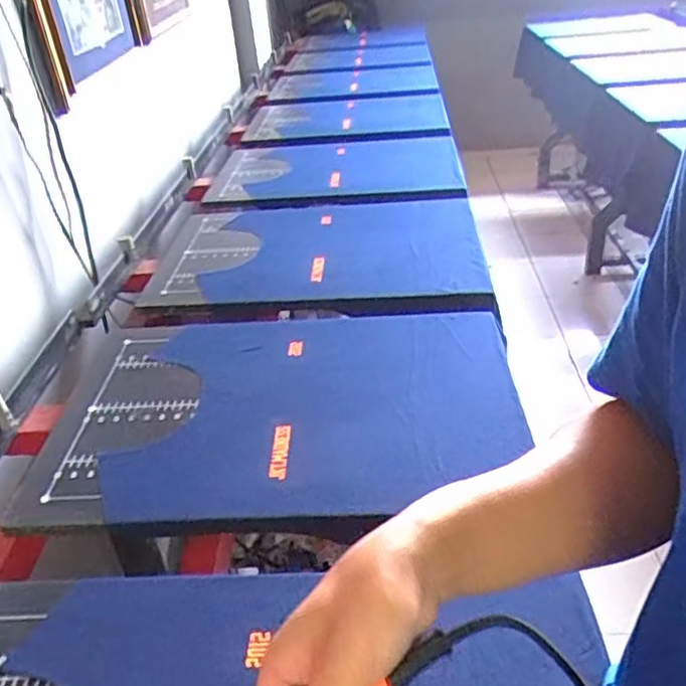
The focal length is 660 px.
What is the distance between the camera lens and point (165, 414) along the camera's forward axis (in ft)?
2.868

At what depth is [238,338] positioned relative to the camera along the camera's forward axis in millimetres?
1027

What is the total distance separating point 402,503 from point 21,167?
0.923 m

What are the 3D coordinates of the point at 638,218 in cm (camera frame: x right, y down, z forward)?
(97.9, -41.2, 219.4)

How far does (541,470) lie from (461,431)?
1.271 ft

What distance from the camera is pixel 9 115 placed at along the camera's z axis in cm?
103.6

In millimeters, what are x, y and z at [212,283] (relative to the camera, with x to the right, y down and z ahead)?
(-237, -109, 1205)

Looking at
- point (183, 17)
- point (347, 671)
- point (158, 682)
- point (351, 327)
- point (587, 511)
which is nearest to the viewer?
point (347, 671)

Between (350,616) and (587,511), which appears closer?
(350,616)

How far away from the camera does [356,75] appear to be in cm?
260.3

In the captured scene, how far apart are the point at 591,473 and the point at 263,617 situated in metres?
0.343

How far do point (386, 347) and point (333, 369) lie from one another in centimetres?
8.9

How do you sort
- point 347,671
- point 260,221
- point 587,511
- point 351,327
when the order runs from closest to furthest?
point 347,671 < point 587,511 < point 351,327 < point 260,221

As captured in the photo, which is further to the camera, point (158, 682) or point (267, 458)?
point (267, 458)

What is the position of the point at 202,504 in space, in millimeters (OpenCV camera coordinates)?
(-153, 177, 724)

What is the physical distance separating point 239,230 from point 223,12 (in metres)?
1.233

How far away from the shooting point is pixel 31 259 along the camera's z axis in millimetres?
1121

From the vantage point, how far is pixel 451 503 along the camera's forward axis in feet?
1.253

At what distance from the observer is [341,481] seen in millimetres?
756

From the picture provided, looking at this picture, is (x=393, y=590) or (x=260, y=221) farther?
(x=260, y=221)

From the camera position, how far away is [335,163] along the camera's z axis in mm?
1692

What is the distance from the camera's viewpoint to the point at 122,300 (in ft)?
4.136

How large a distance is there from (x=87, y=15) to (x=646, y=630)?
4.096 ft
